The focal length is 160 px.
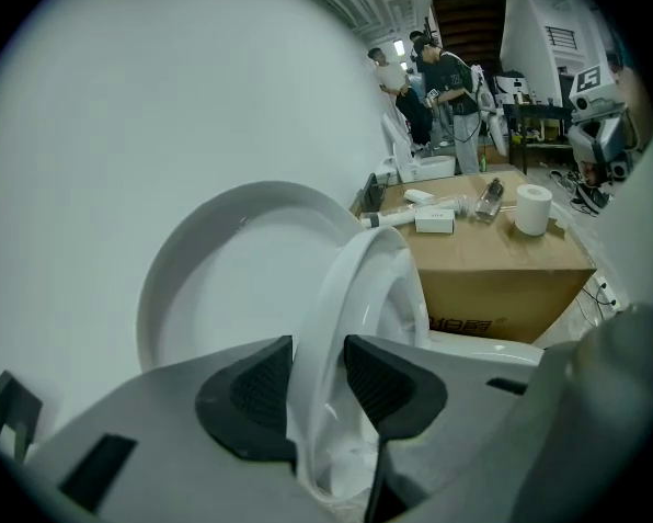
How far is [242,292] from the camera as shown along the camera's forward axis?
14.4 cm

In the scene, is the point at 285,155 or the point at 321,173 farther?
the point at 321,173

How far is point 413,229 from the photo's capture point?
0.491m

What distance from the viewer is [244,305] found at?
143mm

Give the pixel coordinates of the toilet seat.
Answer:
(371, 291)

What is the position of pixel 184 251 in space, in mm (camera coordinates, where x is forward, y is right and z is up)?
(100, -106, 7)

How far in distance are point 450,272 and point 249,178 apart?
53.1cm

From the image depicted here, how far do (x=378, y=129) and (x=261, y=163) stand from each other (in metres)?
1.388

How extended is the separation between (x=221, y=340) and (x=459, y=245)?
51.8 cm

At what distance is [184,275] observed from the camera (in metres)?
0.104

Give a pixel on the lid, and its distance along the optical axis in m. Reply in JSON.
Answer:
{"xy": [220, 275], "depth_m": 0.131}

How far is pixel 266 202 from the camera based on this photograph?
0.166 meters

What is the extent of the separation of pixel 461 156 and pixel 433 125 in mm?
1138

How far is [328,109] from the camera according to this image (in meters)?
0.631

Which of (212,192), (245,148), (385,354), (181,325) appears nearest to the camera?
(385,354)

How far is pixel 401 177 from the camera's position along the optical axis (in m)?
0.752

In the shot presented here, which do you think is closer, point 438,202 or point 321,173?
point 438,202

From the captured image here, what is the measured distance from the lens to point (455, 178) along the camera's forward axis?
1.922 ft

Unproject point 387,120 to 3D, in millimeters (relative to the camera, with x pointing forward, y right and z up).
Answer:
(1323, 631, 1431)
